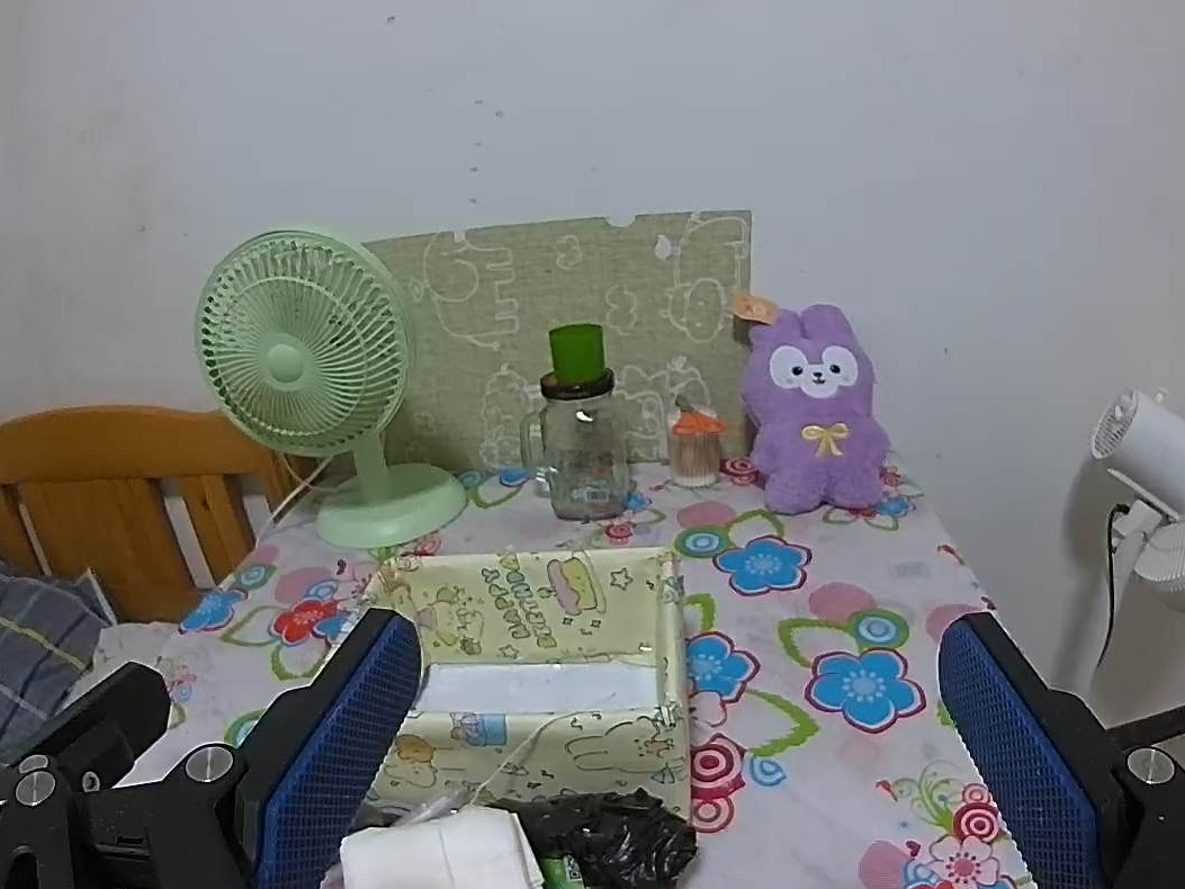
| which nearer the green desk fan vs the pale yellow-green fabric box | The pale yellow-green fabric box |
| the purple plush span across | 119mm |
